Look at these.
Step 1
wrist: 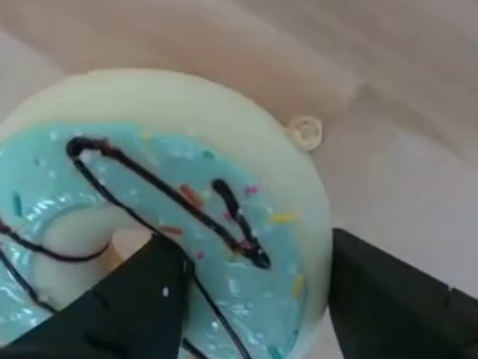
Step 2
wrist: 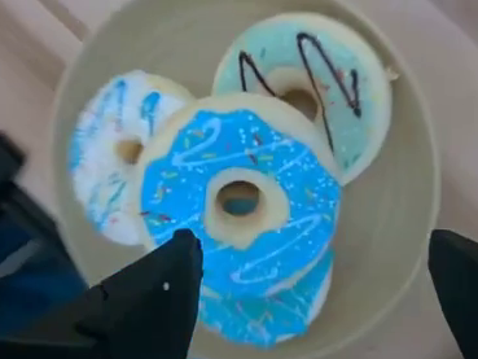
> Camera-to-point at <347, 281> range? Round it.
21 centimetres
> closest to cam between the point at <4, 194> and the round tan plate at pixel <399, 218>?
the round tan plate at pixel <399, 218>
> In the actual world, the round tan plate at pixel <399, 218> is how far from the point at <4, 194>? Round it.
24 centimetres
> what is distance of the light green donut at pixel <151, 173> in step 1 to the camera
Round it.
9 centimetres
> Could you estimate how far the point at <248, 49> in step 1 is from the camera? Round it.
14 centimetres
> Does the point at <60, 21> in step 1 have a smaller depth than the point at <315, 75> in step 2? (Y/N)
Y
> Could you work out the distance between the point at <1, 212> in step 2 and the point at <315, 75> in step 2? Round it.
22 centimetres
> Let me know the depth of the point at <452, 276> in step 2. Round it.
9 centimetres
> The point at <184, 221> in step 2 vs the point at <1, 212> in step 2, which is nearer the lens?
the point at <184, 221> in step 2
